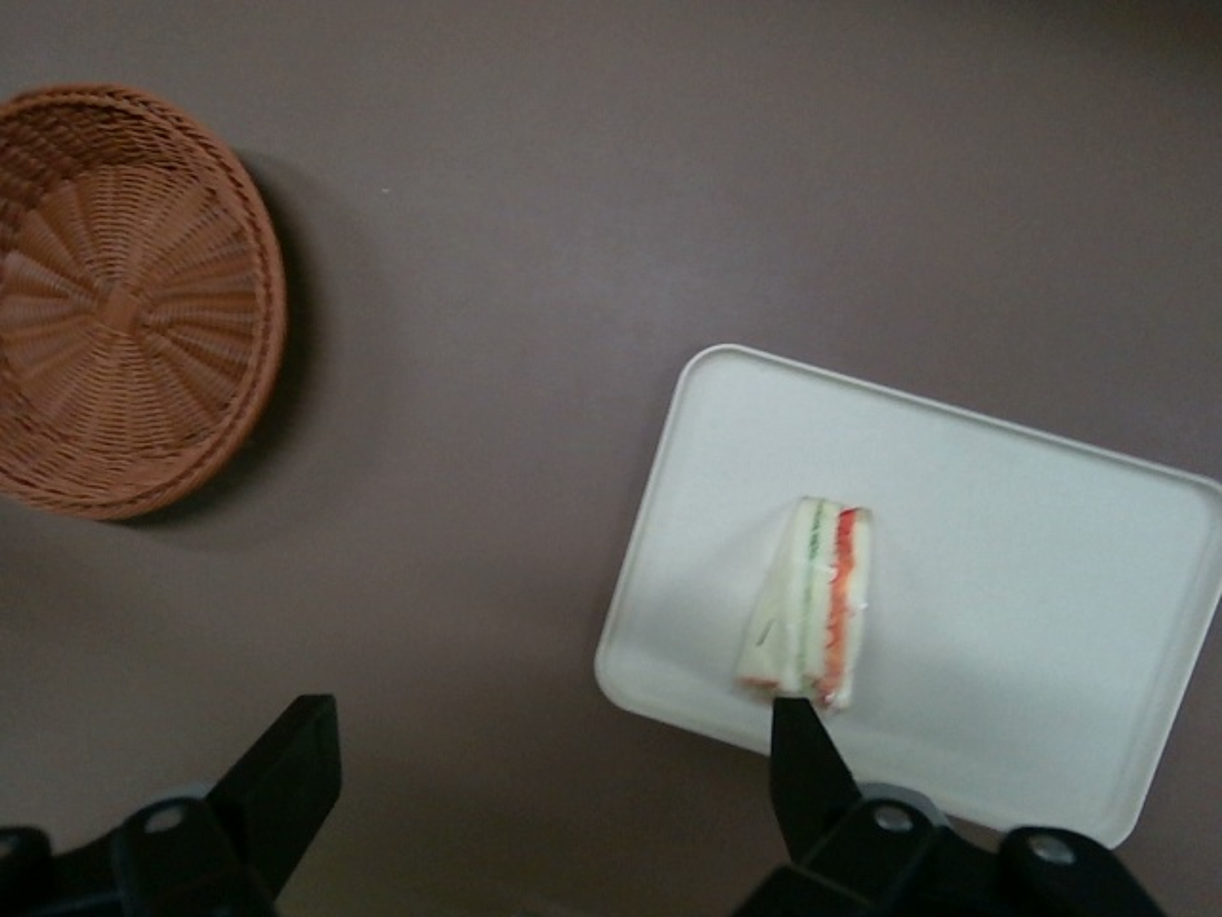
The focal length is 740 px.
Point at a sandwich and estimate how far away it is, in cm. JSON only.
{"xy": [812, 602], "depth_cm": 45.5}
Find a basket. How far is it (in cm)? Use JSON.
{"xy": [125, 297], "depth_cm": 53.5}
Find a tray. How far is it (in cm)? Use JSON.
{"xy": [1032, 574], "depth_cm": 49.5}
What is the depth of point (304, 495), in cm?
54.7
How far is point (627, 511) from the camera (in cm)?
52.3
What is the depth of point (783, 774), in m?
0.137
